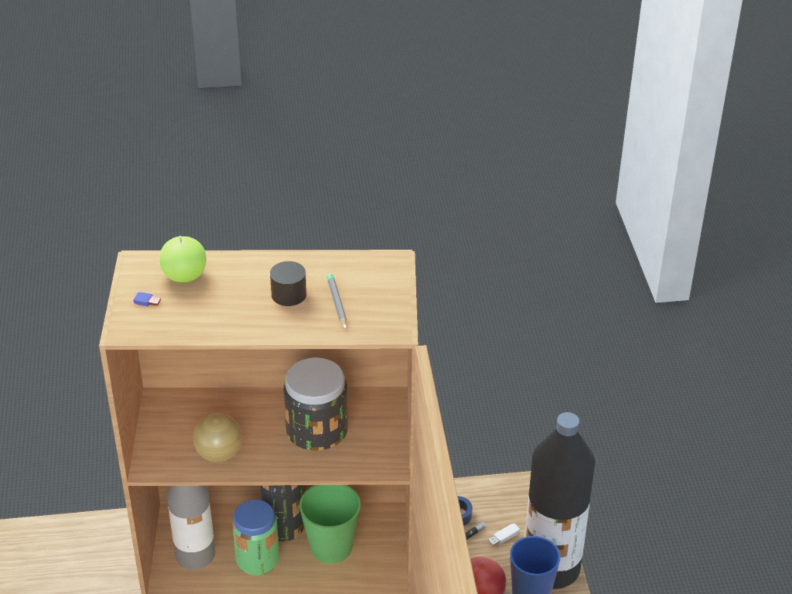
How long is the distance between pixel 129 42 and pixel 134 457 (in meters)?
2.747

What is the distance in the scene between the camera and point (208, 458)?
6.569ft

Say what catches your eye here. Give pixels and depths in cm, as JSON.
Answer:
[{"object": "pencil", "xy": [336, 299], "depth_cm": 189.2}, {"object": "plug", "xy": [504, 534], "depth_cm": 225.7}]

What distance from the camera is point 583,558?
3029 mm

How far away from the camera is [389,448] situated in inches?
80.76

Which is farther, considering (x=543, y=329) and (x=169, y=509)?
(x=543, y=329)

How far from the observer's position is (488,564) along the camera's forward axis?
214.2 cm

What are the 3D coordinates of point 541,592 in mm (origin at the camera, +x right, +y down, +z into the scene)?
(206, 419, 2100)

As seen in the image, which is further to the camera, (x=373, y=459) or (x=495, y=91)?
(x=495, y=91)

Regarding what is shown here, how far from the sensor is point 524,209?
3.921m

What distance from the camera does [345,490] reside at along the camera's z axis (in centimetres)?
220.8

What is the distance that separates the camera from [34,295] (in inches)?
143.38

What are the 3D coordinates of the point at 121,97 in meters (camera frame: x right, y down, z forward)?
(-0.800, -0.581, 4.315)

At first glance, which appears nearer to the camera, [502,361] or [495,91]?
[502,361]

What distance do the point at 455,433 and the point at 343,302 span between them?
4.718 feet

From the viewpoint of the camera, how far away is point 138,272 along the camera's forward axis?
1.945 m

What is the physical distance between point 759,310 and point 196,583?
6.229ft

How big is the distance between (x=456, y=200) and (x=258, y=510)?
191.3cm
